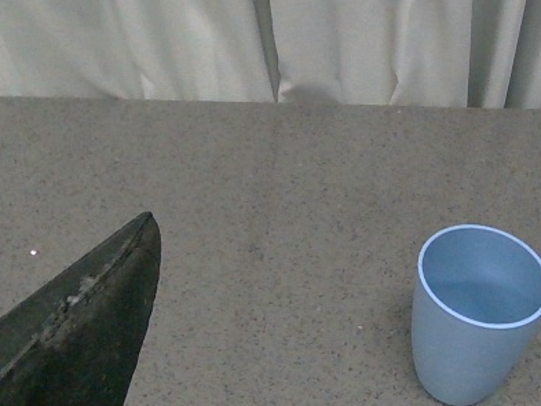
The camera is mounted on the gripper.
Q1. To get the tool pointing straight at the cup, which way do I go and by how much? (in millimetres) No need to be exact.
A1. 92 mm right and 214 mm down should do it.

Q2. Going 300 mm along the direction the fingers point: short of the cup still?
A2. No

